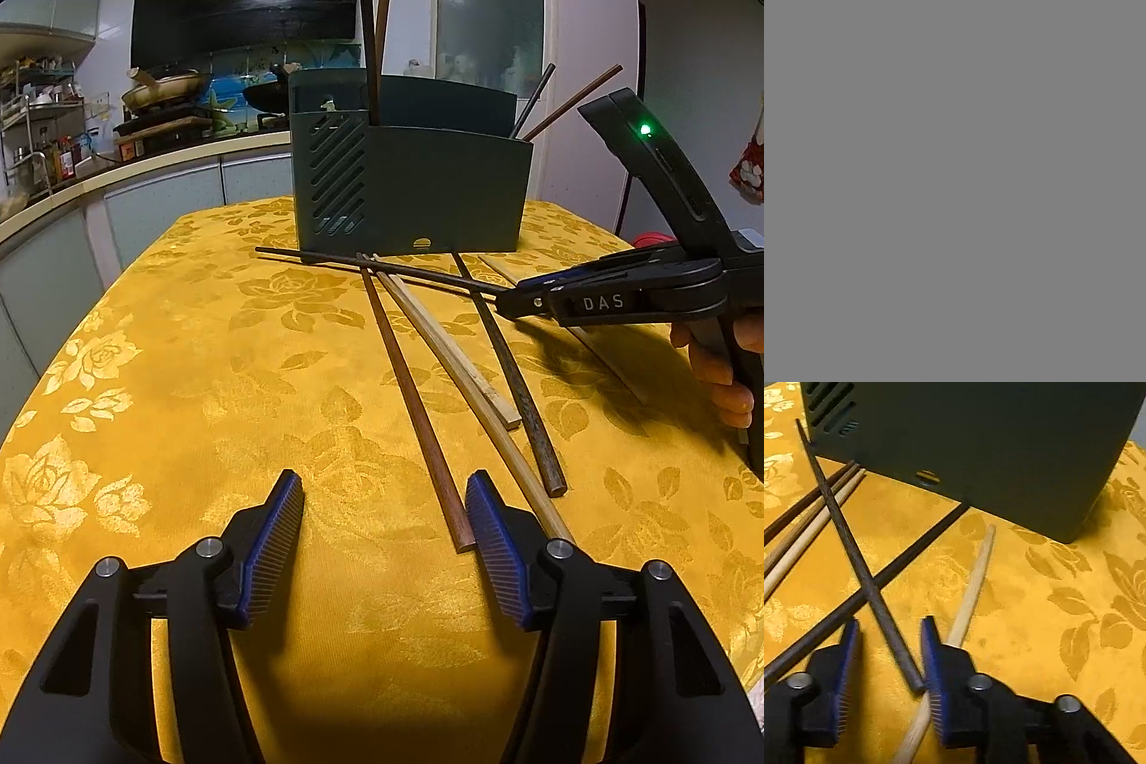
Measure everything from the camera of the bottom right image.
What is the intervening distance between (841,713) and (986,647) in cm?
7.7

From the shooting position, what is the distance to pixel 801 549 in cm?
14.2

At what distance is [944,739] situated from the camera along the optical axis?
0.068m

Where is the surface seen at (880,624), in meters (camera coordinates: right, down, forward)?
(-0.033, 0.023, 0.128)

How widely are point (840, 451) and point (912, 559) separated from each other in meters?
0.105

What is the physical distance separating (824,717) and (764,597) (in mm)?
88

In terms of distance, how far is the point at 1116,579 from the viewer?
175 mm

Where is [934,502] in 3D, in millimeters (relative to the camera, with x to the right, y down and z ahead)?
(-12, -45, 185)

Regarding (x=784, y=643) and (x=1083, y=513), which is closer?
(x=784, y=643)

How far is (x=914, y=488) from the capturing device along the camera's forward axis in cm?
18.9

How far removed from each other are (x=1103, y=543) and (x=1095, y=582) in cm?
3.9

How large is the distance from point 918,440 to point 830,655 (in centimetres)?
13.1

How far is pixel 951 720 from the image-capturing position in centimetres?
7.1

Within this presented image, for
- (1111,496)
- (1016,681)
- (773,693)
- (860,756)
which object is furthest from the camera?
(1111,496)

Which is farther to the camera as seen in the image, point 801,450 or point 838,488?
point 801,450

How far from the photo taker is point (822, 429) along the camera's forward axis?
0.578 feet

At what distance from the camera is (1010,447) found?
0.147 m

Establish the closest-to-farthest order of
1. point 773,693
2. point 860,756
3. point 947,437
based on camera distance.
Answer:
point 773,693, point 860,756, point 947,437

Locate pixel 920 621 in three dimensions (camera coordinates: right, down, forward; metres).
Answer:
(-0.016, 0.022, 0.135)

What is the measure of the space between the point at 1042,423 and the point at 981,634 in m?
0.107

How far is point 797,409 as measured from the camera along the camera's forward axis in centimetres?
24.3

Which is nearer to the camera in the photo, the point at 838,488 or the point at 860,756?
the point at 860,756

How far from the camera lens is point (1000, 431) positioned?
14.2 centimetres
